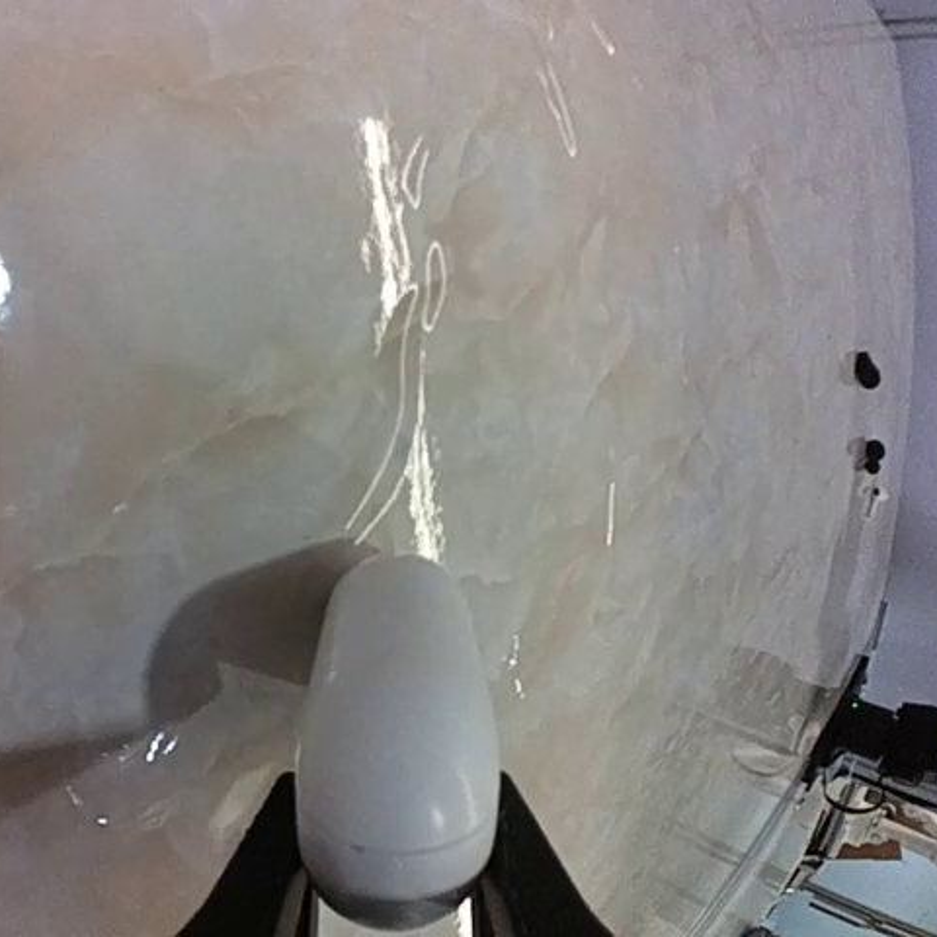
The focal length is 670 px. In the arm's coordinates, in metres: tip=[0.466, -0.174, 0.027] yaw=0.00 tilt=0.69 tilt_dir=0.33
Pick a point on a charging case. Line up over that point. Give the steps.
Charging case: at (397, 752)
Going straight down, the gripper lands at: (282, 707)
Error right in the picture ~ -0.010 m (measured parallel to the ground, though from here the point appears right of the landing spot)
Error up in the picture ~ 0.024 m (measured parallel to the ground, though from here the point appears below the landing spot)
Picture right, in the arm's axes = (cos(yaw), sin(yaw)) = (cos(0.00), sin(0.00)) = (1.000, 0.000)
Picture up, in the arm's axes = (-sin(yaw), cos(yaw)) = (0.000, 1.000)
Move = error right * picture right + error up * picture up = -0.010 * (1.000, 0.000) + 0.024 * (0.000, 1.000) = (-0.010, 0.024) m
Goal = tip + move = (0.466, -0.174) + (-0.010, 0.024) = (0.456, -0.150) m
Length of the move = sqrt((-0.010)**2 + 0.024**2) = 0.026 m
Lined up to begin with (within 0.02 m)? 0.026 >= 0.02, so no
